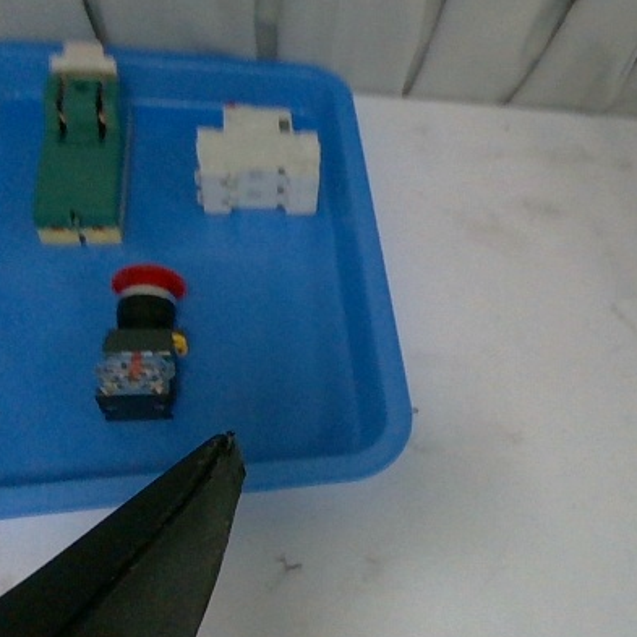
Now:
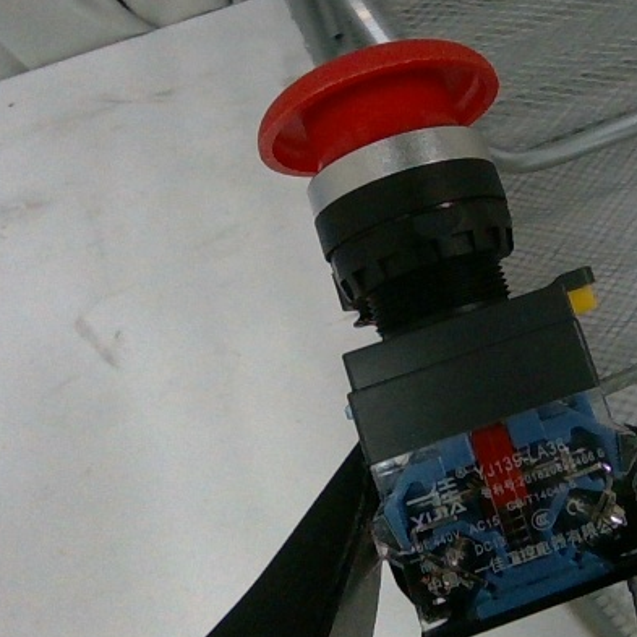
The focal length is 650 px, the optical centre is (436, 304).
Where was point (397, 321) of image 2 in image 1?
moved
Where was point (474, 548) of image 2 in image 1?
moved
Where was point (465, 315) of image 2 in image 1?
moved
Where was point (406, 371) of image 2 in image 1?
moved
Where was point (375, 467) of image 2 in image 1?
on the gripper
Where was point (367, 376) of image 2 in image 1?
moved
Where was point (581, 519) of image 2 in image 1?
moved
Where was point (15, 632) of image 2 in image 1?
out of view
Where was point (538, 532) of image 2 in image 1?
moved
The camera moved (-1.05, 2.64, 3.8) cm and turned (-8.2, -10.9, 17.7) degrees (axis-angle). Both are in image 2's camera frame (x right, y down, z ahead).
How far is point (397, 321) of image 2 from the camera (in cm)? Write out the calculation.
In image 1: it moved, so can't triangulate
Depth by eye ≈ 8.4 cm
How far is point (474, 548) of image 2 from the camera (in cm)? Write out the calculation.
In image 1: it moved, so can't triangulate
Depth by eye ≈ 7.6 cm
